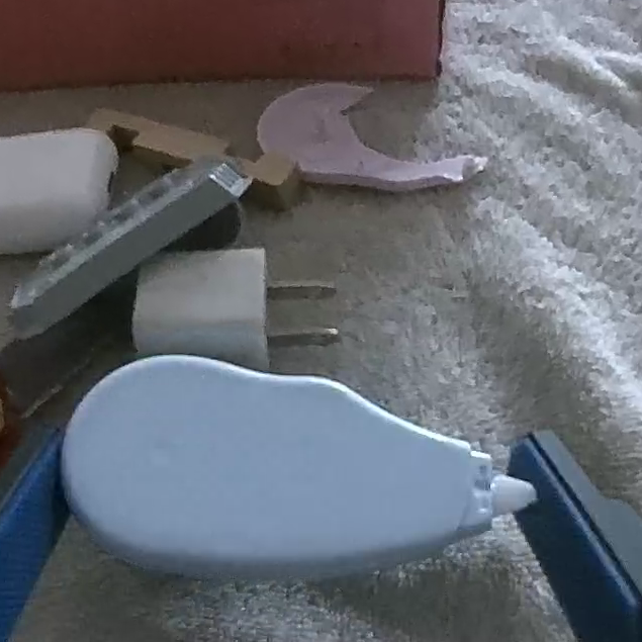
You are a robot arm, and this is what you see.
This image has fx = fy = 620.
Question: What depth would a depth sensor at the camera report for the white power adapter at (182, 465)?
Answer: 10.1 cm

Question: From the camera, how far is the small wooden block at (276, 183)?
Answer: 16.8 cm

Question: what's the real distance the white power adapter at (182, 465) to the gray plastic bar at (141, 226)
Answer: 5.5 cm

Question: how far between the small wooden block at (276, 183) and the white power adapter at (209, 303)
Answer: 5.0 cm

